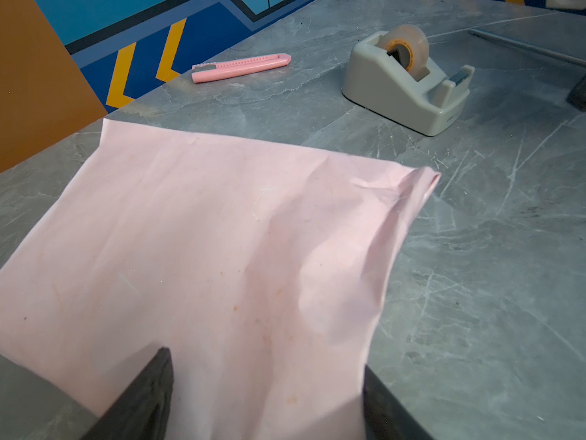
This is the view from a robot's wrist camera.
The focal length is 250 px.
> Would sliding the beige tape dispenser at x=396, y=81 leftward in the image start closing the horizontal gap to the pink cutter at x=214, y=70?
yes
> When pixel columns are numbered from the left, which object has the smaller column index, the pink cutter at x=214, y=70 or the beige tape dispenser at x=396, y=81?
the pink cutter
